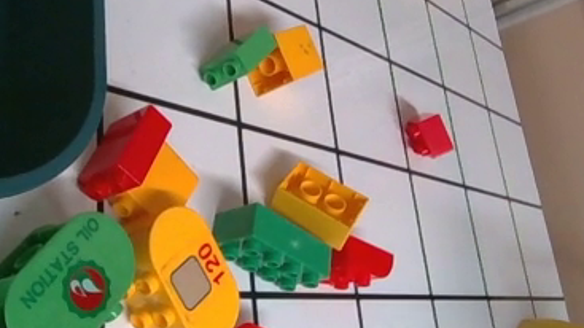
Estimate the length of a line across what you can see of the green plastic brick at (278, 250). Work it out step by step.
Physical size ≈ 6.9 cm
Endpoints: (217, 217), (327, 278)
Apparent size = √((327 − 217)² + (278 − 217)²) = 126 px
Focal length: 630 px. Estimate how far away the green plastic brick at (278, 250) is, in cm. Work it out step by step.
Distance = focal length × physical size ÷ apparent size = 630 × 6.9 ÷ 126 = 34.5 cm
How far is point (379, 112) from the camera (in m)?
0.509
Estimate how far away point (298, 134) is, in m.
0.421
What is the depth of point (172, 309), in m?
0.268
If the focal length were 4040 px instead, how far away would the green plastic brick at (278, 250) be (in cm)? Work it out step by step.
Distance = focal length × physical size ÷ apparent size = 4040 × 6.9 ÷ 126 = 221.2 cm
